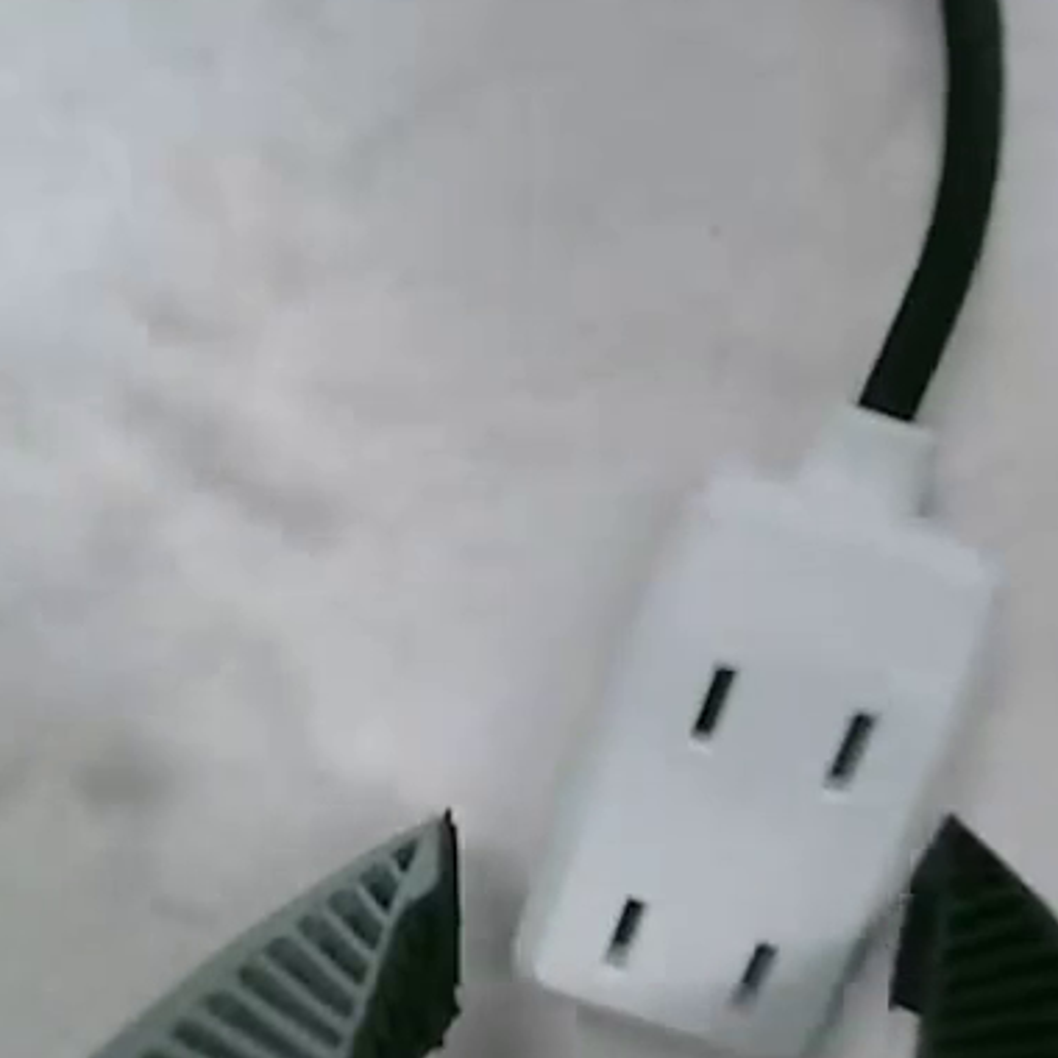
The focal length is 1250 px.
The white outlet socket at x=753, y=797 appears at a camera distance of 124 millimetres.
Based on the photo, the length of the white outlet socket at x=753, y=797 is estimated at 66 millimetres.
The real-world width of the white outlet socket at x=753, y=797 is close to 33 millimetres.
